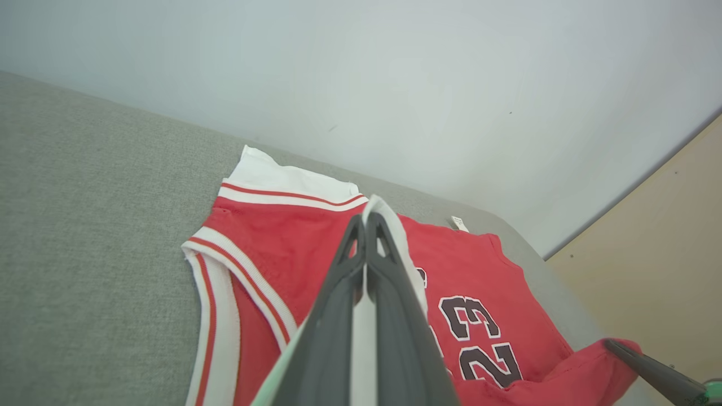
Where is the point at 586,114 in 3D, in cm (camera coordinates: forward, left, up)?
(69.8, -59.1, 27.0)

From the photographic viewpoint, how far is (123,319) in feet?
0.451

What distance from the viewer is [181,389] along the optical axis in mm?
131

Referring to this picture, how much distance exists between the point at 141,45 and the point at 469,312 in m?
0.549

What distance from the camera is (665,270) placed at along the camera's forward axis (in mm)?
866

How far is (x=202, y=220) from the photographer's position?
208 millimetres

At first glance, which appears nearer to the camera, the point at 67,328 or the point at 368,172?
the point at 67,328

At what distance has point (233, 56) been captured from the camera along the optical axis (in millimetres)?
407

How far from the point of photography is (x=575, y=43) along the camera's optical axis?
552 mm

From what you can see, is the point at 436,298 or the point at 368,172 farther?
the point at 368,172

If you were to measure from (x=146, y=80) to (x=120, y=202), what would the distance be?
32.2 cm

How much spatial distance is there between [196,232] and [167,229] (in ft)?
0.059

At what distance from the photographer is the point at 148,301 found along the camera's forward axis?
5.87 inches

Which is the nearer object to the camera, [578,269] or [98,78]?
[98,78]

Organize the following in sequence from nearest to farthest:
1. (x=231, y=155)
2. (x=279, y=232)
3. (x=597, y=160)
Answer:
(x=279, y=232)
(x=231, y=155)
(x=597, y=160)

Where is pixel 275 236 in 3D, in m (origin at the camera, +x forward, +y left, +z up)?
(0.226, 0.071, -0.017)

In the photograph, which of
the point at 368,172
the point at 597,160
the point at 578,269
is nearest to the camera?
the point at 368,172

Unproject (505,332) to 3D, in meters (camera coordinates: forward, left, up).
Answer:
(0.305, -0.161, -0.131)

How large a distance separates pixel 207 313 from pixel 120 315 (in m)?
0.042

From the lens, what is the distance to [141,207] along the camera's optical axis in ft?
0.620

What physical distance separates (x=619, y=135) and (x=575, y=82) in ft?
1.097

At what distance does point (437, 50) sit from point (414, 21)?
0.071 meters

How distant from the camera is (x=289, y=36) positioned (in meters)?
0.412
